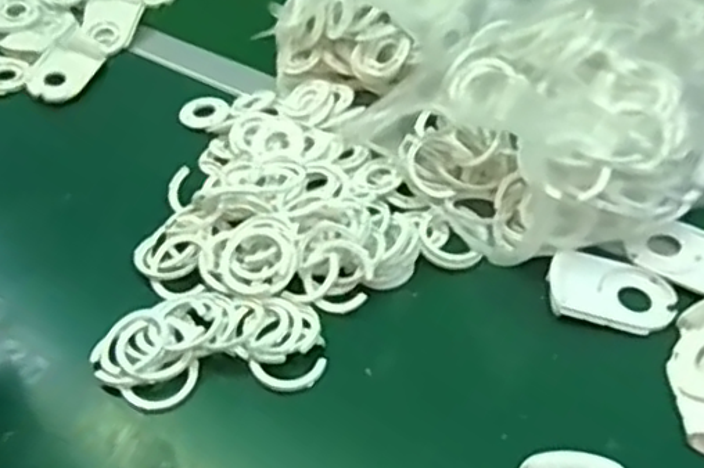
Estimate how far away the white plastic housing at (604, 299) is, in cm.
55.1
